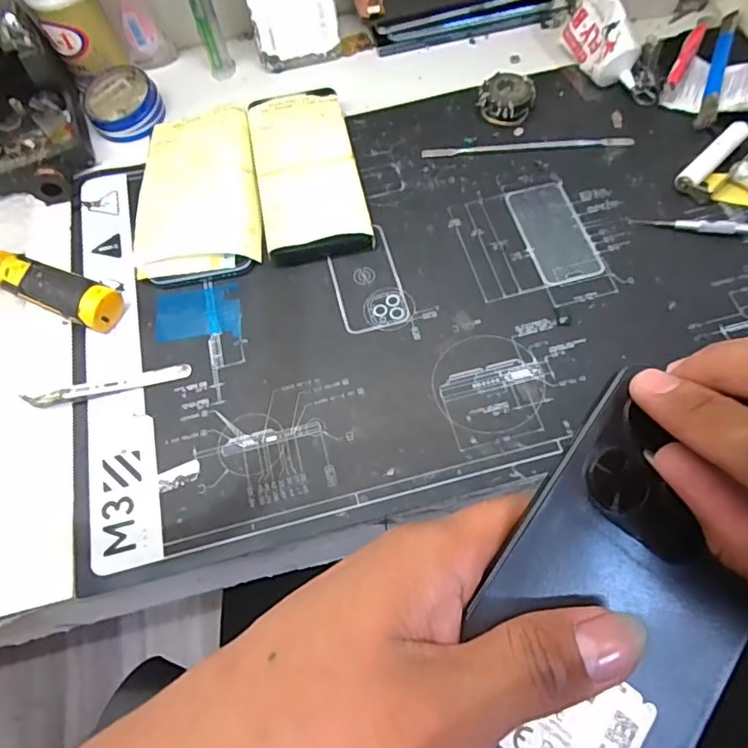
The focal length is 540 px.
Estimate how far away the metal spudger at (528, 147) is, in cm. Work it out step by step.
Edges: (421, 154), (634, 141)
Real span: about 17.3 cm
Span in the image = sqrt((634 - 421)^2 + (154 - 141)^2) = 213 px
Distance from the camera = focal length * real span / span in the image = 540 * 17.3 / 213 = 43.9 cm
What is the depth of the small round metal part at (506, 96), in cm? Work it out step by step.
Edges: (477, 99), (535, 99)
Real span: about 4.8 cm
Span in the image = 535 - 477 = 58 px
Distance from the camera = focal length * real span / span in the image = 540 * 4.8 / 58 = 44.7 cm
